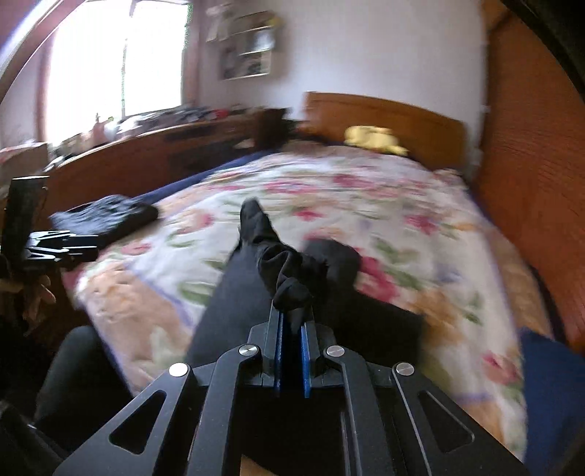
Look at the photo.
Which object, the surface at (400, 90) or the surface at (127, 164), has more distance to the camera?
surface at (400, 90)
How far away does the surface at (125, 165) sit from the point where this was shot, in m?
0.96
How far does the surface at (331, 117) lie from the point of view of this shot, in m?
1.62
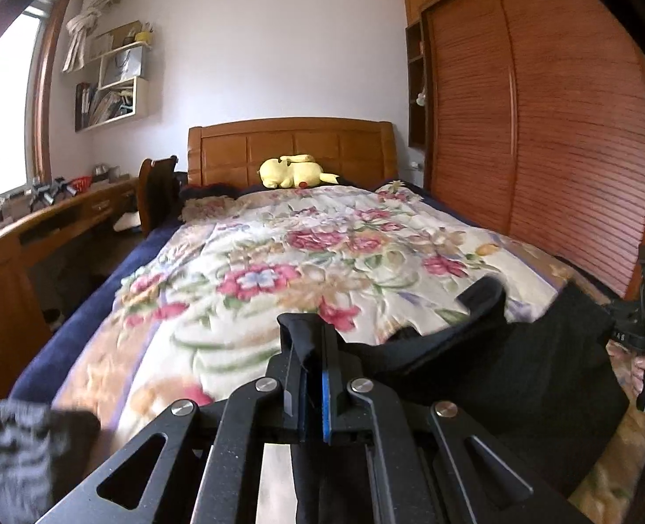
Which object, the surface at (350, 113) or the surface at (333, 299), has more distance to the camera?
surface at (350, 113)
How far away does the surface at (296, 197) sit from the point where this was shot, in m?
1.38
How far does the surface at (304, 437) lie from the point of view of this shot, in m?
0.06
